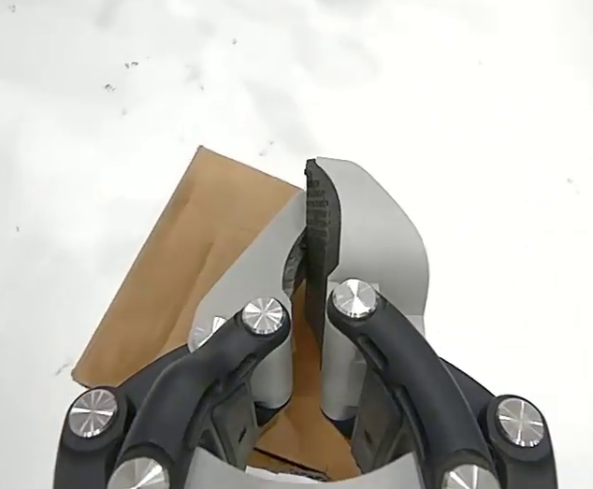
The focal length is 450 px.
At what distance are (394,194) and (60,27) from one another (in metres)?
0.212

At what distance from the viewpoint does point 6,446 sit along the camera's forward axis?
7.02 inches

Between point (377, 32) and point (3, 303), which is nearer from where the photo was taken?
point (3, 303)

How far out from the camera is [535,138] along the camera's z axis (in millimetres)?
306

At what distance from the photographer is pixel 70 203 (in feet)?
0.704

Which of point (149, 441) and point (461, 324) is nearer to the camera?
point (149, 441)

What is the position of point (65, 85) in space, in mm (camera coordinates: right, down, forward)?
(-125, -83, 235)

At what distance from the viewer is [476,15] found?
1.127ft

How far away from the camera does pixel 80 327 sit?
0.198m

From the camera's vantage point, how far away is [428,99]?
0.293 m

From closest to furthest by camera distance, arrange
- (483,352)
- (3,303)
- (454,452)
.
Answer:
(454,452) < (3,303) < (483,352)

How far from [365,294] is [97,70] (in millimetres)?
225

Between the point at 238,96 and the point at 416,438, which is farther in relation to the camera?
the point at 238,96

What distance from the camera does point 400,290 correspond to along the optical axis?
0.097 meters

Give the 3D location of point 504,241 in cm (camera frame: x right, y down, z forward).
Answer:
(12.3, 0.0, 26.6)

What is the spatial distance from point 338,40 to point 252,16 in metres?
0.060

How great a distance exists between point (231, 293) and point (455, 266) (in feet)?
0.599

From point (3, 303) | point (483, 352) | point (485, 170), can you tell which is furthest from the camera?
point (485, 170)

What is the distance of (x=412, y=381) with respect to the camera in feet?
0.242

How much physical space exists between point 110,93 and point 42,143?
4.3cm

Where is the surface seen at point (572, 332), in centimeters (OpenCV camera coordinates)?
(15.7, 5.3, 25.5)

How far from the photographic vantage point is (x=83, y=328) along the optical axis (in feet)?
0.649

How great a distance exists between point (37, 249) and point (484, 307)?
8.77 inches
